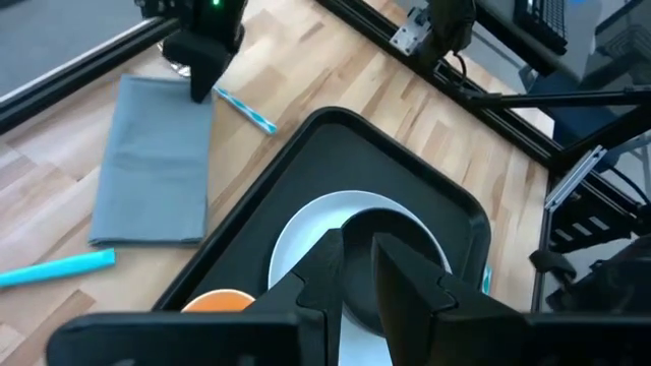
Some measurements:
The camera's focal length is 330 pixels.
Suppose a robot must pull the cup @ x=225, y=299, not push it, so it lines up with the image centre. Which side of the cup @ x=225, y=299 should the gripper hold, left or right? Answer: Right
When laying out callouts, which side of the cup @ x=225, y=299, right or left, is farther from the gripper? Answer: Left
